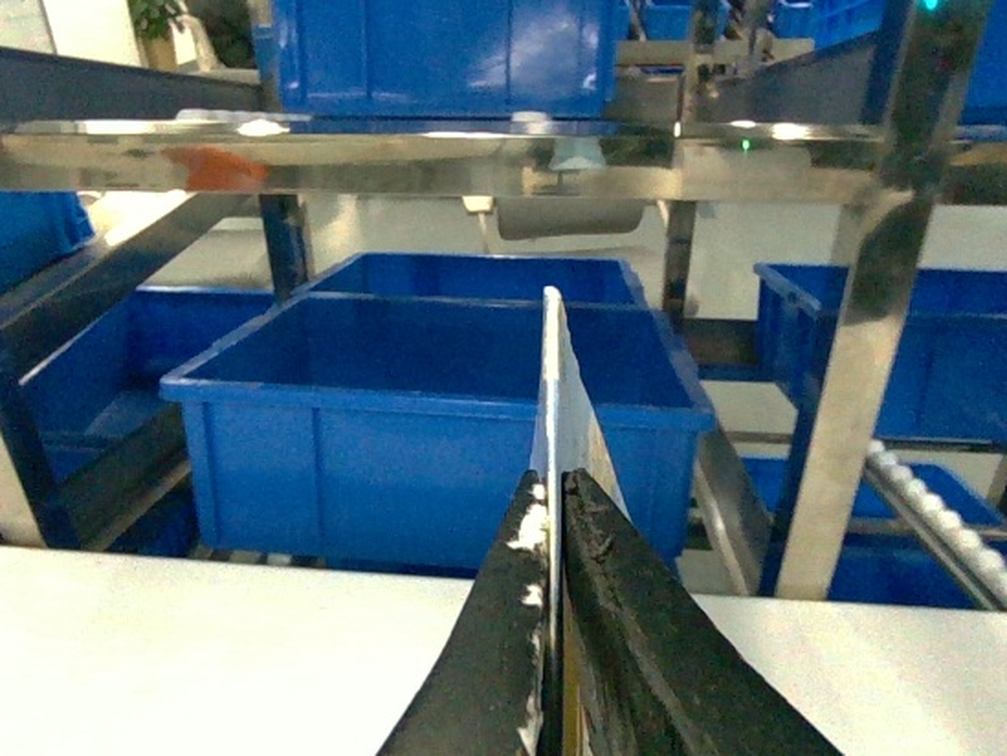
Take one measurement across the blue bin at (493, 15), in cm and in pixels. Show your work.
True size: about 31.3 cm
Edges: (276, 15), (613, 15)
Size in the image = 613 - 276 = 337 px
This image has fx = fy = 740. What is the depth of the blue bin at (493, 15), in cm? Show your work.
Depth = focal length * true size / size in the image = 740 * 31.3 / 337 = 68.7 cm
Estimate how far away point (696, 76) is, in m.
1.042
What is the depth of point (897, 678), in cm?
49.6
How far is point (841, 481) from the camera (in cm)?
50.0
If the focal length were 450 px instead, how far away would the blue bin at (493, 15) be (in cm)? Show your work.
Depth = focal length * true size / size in the image = 450 * 31.3 / 337 = 41.8 cm
